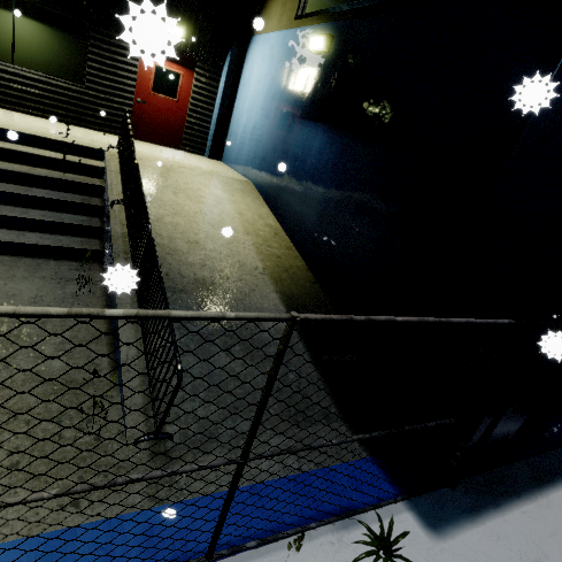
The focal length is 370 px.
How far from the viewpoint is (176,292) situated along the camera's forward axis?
16.7 ft

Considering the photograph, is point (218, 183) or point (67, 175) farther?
point (218, 183)

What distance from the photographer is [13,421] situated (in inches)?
125

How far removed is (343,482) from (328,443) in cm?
140

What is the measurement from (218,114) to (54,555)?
10.7 m

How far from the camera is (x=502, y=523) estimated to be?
3.89 metres

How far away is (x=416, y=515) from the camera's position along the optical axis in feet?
12.0

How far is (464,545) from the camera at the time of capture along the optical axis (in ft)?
11.5

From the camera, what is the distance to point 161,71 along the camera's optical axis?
32.3ft

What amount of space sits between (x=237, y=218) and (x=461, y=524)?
234 inches

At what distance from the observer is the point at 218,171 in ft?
30.9

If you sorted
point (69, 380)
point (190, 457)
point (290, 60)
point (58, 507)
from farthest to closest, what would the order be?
point (290, 60) > point (69, 380) > point (190, 457) > point (58, 507)

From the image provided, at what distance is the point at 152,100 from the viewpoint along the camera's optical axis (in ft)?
32.9

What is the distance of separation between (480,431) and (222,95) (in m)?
10.3

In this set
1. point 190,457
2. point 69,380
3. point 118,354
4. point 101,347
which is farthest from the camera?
point 101,347

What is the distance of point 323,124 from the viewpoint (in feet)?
22.8

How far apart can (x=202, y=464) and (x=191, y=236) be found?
4.74 metres

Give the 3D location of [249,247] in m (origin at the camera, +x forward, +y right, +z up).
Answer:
(6.84, -0.60, 0.63)

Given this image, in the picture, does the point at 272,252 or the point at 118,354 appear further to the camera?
the point at 272,252

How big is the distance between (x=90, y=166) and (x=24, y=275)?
3.01 meters

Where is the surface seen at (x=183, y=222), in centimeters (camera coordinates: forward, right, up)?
(661, -180, 108)

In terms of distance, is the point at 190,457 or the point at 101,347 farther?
the point at 101,347

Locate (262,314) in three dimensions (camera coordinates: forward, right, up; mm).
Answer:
(1816, -95, -162)
